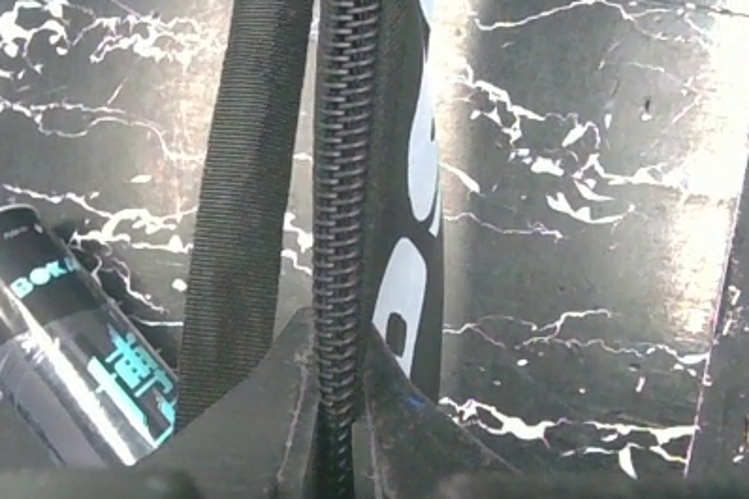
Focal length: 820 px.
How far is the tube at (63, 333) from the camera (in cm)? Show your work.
Actual span ≈ 6.1 cm
Edge pixels: (1, 386), (106, 298)
Span in the image = √((106 - 1)² + (386 - 298)²) = 137 px
Depth = focal length · actual span / span in the image = 820 · 6.1 / 137 = 36.5 cm
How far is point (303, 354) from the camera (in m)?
0.12
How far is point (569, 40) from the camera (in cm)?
39.0
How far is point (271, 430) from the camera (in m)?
0.09
